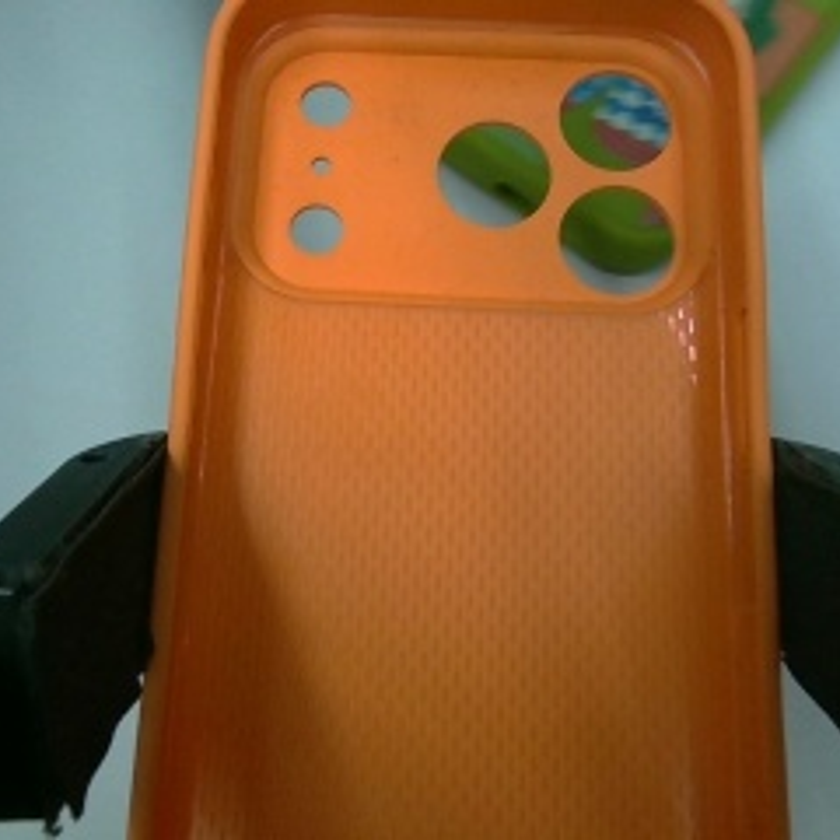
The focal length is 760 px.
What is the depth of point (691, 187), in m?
0.098
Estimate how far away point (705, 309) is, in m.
0.095
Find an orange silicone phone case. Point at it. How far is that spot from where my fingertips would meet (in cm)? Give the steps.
Where the fingertips would meet: pixel (444, 478), depth ≈ 11.2 cm
Orange silicone phone case: pixel (463, 607), depth ≈ 8.7 cm
Ahead = object depth − fingertip depth = 8.7 − 11.2 = -2.5 cm
Right of the fingertips ≈ 0.0 cm
Down from the fingertips ≈ 1.3 cm
Distance = √(ahead² + right² + down²) = √((-2.5)² + 0.0² + 1.3²) = 2.8 cm
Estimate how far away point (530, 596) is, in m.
0.087
